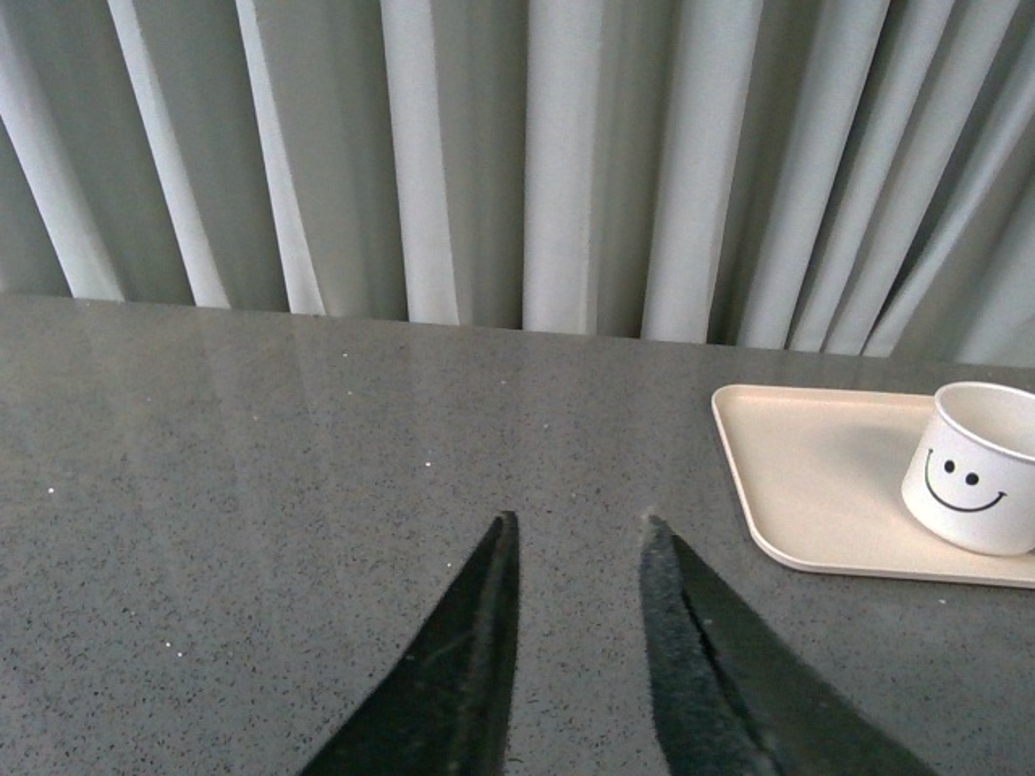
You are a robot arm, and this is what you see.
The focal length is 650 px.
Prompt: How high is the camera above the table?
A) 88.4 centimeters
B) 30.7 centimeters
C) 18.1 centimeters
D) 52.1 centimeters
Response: B

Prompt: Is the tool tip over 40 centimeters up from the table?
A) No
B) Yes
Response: A

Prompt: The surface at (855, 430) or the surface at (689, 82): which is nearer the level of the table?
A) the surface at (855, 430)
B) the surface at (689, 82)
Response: A

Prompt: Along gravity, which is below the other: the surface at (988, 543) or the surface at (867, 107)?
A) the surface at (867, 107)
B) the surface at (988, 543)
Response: B

